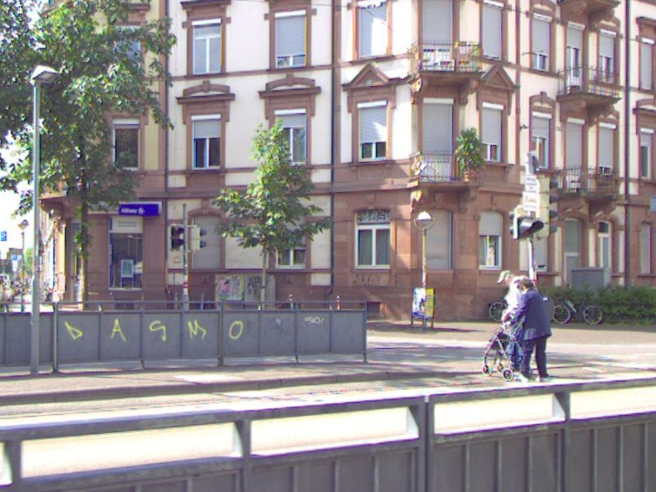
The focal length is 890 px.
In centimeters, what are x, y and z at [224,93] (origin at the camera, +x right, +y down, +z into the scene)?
(-407, -565, 3444)

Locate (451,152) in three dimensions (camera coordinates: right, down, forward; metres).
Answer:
(4.15, -3.09, 32.35)

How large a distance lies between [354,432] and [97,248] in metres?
27.6

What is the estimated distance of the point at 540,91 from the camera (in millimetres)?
36107

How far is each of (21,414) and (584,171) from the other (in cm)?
3230

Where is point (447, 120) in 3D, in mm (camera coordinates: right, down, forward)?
(4066, -4264, 32952)

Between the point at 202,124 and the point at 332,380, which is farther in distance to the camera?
the point at 202,124

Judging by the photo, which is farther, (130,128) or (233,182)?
(130,128)

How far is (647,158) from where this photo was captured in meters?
40.4

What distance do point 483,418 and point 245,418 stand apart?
2.50 meters

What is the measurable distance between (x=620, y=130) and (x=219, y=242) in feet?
56.6

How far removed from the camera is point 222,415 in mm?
9307

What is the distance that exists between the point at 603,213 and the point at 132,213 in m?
19.2

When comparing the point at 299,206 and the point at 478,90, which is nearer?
the point at 299,206

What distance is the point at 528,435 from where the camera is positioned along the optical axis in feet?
28.4

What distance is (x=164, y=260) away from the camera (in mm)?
34745

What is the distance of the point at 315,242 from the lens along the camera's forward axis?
33743 mm

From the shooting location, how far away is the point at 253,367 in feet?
41.5

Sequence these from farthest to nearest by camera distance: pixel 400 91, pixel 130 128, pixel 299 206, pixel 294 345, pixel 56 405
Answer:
1. pixel 130 128
2. pixel 400 91
3. pixel 299 206
4. pixel 294 345
5. pixel 56 405

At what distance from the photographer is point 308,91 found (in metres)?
33.9

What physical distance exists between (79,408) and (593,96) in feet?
104

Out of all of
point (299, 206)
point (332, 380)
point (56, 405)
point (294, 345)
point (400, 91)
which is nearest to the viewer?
point (56, 405)

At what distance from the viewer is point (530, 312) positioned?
1439 cm
